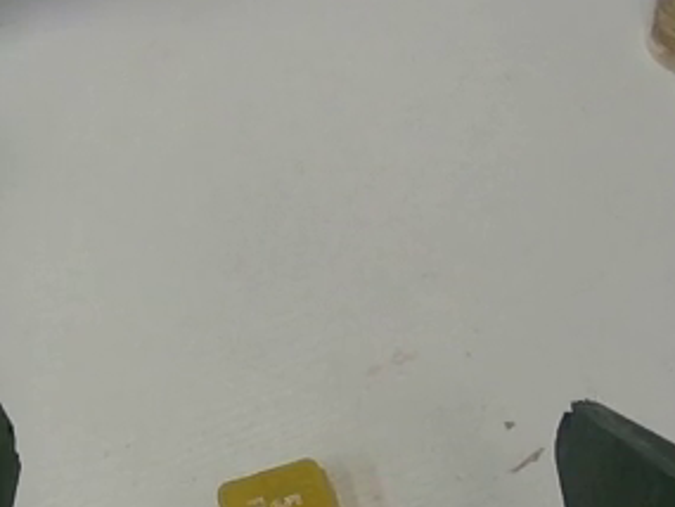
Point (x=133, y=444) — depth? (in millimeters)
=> 386
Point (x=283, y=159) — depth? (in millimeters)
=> 461
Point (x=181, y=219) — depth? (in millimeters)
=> 449
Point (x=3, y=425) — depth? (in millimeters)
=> 140
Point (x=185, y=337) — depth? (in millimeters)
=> 411
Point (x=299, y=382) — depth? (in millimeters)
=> 390
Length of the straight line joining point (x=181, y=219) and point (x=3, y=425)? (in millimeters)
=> 313
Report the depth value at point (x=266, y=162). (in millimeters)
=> 461
